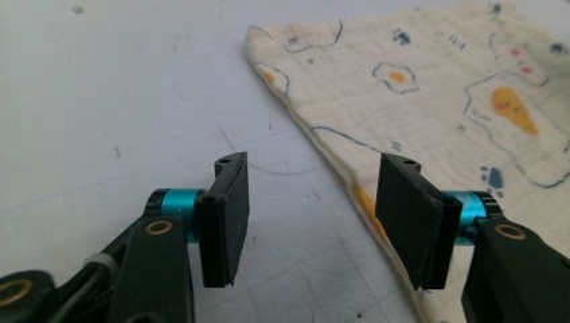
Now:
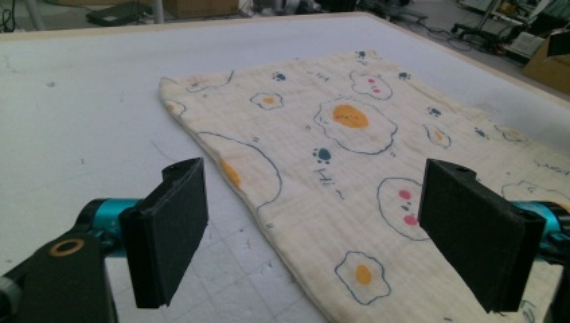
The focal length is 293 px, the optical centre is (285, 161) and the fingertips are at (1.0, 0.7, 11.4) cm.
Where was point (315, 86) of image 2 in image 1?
[450, 58]
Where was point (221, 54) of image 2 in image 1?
out of view
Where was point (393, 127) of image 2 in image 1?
[562, 137]
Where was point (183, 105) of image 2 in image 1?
[284, 74]
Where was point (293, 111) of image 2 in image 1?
[433, 98]
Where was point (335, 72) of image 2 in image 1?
[470, 34]
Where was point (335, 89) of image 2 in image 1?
[477, 63]
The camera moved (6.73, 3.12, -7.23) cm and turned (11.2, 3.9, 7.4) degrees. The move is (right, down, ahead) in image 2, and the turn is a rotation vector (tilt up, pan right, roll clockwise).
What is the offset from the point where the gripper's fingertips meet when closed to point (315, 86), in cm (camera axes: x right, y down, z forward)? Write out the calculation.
Same point in image 1: (450, 58)
Lens distortion: small
With the camera's turn undone = (450, 58) rotated by (-11.2, -3.9, -7.4) degrees = (407, 104)
Shift in x = 407 − 315 = 92 px
Pixels from centre = 407 − 285 = 122 px
Depth = (focal length × move right − pixels from centre × move ahead) / shift = (293 × 6.73 − 122 × (-7.23)) / 92 = (1971.89 − (-882.06)) / 92 = 2853.95 / 92 = 31.0 cm
Right of the camera = (x − centre x) × depth / focal length = (315 − 285) × 31.0 / 293 = 3.2 cm
Down from the camera = (y − centre y) × depth / focal length = (86 − 161) × 31.0 / 293 = -7.9 cm
From the fingertips = (right, down, depth) − fingertips = (3.2, -7.9, 31.0) − (1.0, 0.7, 11.4) = (2.2, -8.6, 19.6) cm
Between the fingers? no
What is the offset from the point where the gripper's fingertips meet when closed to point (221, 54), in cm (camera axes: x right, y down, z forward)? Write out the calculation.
Same point in image 1: out of view, so can't triangulate
Depth ≈ 32.5 cm
Right of the camera = (x − centre x) × depth / focal length = (221 − 285) × 32.5 / 293 = -7.1 cm
Down from the camera = (y − centre y) × depth / focal length = (54 − 161) × 32.5 / 293 = -11.9 cm
From the fingertips = (right, down, depth) − fingertips = (-7.1, -11.9, 32.5) − (1.0, 0.7, 11.4) = (-8.1, -12.6, 21.1) cm
Between the fingers? no
